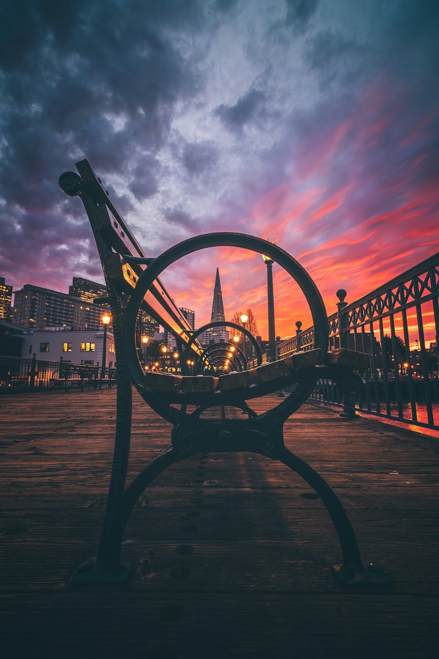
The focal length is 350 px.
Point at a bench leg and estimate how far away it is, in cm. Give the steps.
Position in the image: (341, 528)
Endpoints: (283, 446), (370, 584)
Size in the image = √((370 - 283)² + (584 - 446)²) = 163 px
Actual size ≈ 32.4 cm
Depth = focal length · actual size / size in the image = 350 · 32.4 / 163 = 69.6 cm
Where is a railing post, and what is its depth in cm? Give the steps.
Position in the image: (343, 344)
Endpoints: (340, 288), (350, 418)
Size in the image = √((350 - 340)² + (418 - 288)²) = 130 px
Actual size ≈ 99.0 cm
Depth = focal length · actual size / size in the image = 350 · 99.0 / 130 = 266.5 cm
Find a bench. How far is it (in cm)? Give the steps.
Position in the image: (200, 391)
Endpoints: (85, 160), (341, 582)
Size in the image = √((341 - 85)² + (582 - 160)²) = 494 px
Actual size ≈ 103.4 cm
Depth = focal length · actual size / size in the image = 350 · 103.4 / 494 = 73.3 cm
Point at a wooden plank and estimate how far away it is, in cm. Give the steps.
Position in the image: (349, 358)
Endpoints: (328, 356), (370, 361)
Size in the image = √((370 - 328)² + (361 - 356)²) = 42 px
Actual size ≈ 8.2 cm
Depth = focal length · actual size / size in the image = 350 · 8.2 / 42 = 68.3 cm
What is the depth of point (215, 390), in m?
0.73
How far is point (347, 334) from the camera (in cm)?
268.2
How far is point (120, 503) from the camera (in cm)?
71.2
